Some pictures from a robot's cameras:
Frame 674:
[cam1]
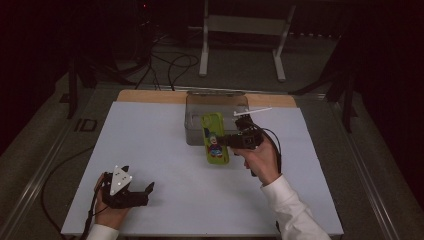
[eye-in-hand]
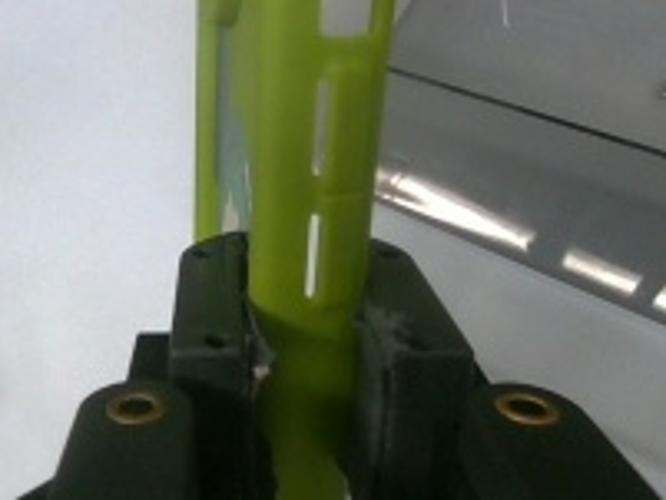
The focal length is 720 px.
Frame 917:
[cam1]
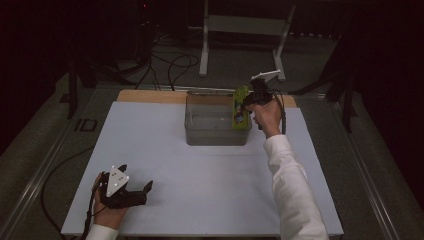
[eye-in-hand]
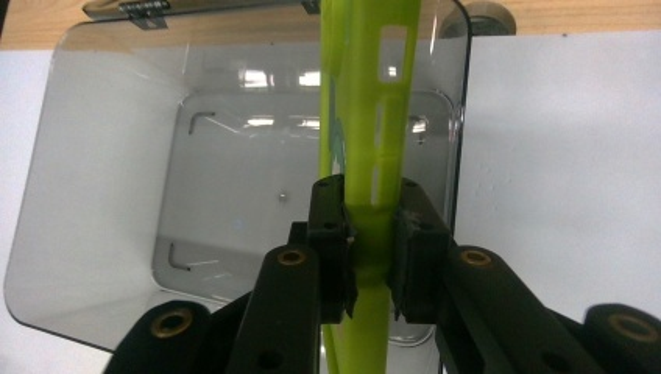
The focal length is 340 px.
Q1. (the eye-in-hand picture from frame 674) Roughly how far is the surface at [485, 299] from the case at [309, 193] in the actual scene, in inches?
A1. 7.6 in

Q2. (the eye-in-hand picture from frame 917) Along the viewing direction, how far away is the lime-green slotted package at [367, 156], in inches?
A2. 3.2 in

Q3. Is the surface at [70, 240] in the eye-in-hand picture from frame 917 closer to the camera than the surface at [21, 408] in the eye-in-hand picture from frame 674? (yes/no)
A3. yes

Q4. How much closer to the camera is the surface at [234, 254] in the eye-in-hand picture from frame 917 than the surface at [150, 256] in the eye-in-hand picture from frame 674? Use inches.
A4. 2.1 in

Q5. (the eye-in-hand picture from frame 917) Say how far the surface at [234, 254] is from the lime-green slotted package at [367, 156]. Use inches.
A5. 7.8 in

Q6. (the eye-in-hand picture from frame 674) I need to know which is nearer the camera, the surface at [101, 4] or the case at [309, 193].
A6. the case at [309, 193]

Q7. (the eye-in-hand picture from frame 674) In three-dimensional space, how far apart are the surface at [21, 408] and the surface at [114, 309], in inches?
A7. 2.3 in

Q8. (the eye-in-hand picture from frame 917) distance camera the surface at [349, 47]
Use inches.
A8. 3.0 in

